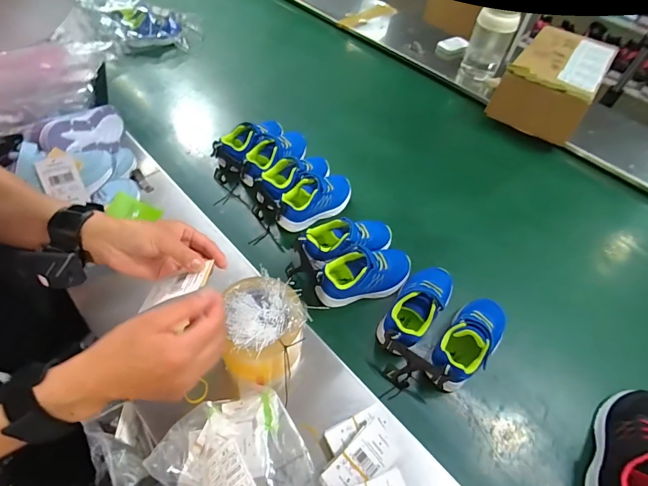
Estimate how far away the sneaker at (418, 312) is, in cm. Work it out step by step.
Opposite edges: (442, 268), (383, 347)
Physical size across the line of sight ≈ 15.5 cm
Size in pixels = sqrt((442 - 383)^2 + (347 - 268)^2) = 99 px
Focal length ≈ 360 px
Depth = focal length * physical size / size in pixels = 360 * 15.5 / 99 = 56.4 cm
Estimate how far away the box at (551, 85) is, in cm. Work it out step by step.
Opposite edges: (577, 34), (527, 135)
Physical size across the line of sight ≈ 29.1 cm
Size in pixels = sqrt((577 - 527)^2 + (135 - 34)^2) = 113 px
Depth = focal length * physical size / size in pixels = 360 * 29.1 / 113 = 92.7 cm
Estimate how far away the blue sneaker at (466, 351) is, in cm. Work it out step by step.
Opposite edges: (495, 301), (439, 389)
Physical size across the line of sight ≈ 15.6 cm
Size in pixels = sqrt((495 - 439)^2 + (389 - 301)^2) = 104 px
Depth = focal length * physical size / size in pixels = 360 * 15.6 / 104 = 54.0 cm
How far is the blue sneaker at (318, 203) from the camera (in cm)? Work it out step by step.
Opposite edges: (275, 218), (350, 185)
Physical size across the line of sight ≈ 15.6 cm
Size in pixels = sqrt((350 - 275)^2 + (218 - 185)^2) = 82 px
Depth = focal length * physical size / size in pixels = 360 * 15.6 / 82 = 68.5 cm
